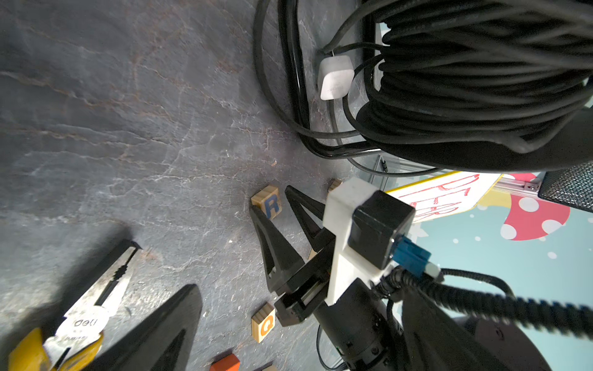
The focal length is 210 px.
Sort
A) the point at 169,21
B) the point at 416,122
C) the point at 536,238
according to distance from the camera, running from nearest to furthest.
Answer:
the point at 169,21, the point at 416,122, the point at 536,238

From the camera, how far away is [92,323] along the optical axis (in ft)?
0.389

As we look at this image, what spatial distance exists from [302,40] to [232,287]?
265 millimetres

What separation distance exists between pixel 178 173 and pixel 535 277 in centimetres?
95.6

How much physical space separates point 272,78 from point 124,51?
0.118 m

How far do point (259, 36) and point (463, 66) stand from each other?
6.35 inches

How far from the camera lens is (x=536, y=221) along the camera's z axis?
65.5 cm

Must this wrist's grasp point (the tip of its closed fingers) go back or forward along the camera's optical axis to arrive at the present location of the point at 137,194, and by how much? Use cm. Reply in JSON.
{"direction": "forward", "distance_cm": 4.1}

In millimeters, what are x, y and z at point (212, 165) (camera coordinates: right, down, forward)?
(-73, -12, 175)

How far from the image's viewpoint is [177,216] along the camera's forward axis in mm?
160

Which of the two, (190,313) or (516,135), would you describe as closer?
(190,313)

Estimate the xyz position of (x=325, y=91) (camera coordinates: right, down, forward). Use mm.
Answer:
(33, -101, 253)

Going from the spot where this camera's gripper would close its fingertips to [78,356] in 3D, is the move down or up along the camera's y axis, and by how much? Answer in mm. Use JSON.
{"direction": "down", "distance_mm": 43}

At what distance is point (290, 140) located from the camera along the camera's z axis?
0.821 feet

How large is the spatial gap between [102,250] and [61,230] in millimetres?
23

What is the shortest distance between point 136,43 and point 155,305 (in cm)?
17.2

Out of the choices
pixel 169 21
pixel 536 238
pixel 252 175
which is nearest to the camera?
pixel 169 21

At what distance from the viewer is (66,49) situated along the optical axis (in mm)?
100

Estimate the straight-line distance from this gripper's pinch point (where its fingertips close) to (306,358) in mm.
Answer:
476

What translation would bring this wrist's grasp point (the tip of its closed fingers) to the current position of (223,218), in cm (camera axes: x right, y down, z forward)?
(-7.1, -1.7, 10.0)

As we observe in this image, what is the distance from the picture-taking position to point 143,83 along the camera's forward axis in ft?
0.413

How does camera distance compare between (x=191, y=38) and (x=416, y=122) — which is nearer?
(x=191, y=38)

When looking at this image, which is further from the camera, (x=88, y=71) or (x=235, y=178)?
(x=235, y=178)

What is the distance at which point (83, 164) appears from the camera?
0.113 metres

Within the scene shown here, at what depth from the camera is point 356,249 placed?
0.416 ft

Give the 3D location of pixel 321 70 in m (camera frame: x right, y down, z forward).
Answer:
(0.026, -0.118, 0.237)

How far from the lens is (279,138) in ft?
0.766
